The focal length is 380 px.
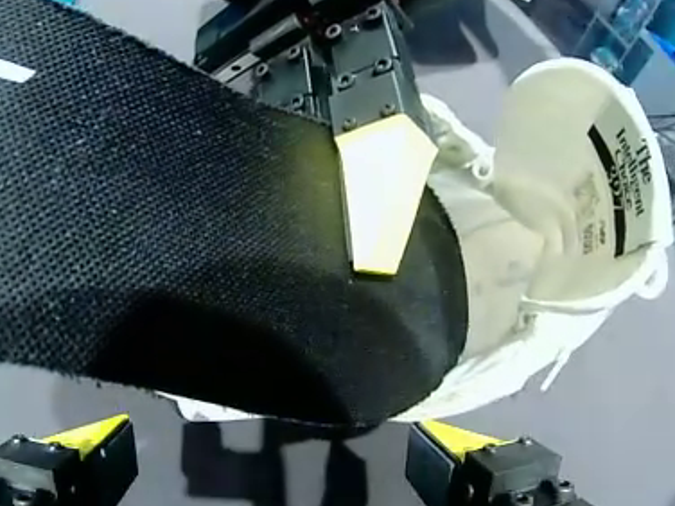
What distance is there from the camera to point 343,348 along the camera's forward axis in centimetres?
8.7

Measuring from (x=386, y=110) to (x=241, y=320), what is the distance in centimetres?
5.8

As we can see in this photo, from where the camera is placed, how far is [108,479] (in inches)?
2.74

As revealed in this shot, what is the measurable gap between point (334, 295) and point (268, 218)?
0.080 feet

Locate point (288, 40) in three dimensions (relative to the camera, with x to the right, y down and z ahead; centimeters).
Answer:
(-1.5, -7.4, 11.7)

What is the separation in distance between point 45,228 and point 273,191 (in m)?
0.04

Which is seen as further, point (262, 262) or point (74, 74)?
point (262, 262)

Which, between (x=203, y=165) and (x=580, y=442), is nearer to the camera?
(x=203, y=165)

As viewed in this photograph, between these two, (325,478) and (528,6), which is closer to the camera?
(325,478)

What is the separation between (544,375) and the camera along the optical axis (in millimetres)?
206

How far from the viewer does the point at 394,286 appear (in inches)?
4.10

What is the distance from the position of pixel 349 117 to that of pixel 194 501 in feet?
0.62

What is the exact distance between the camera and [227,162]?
66 millimetres

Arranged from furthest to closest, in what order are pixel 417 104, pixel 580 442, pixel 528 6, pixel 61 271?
pixel 528 6 > pixel 580 442 > pixel 417 104 > pixel 61 271

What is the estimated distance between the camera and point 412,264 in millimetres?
113

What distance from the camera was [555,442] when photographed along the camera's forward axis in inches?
7.41

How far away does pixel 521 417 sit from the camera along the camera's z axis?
7.61 inches

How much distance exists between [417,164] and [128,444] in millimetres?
111

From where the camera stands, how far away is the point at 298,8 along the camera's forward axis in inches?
4.37

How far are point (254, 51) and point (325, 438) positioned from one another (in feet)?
0.59

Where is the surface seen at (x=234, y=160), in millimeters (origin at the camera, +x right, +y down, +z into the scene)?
(-19, -17, 67)

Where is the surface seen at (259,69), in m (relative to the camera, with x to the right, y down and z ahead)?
(-0.026, -0.066, 0.123)

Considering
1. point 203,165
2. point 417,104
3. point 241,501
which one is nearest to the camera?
point 203,165
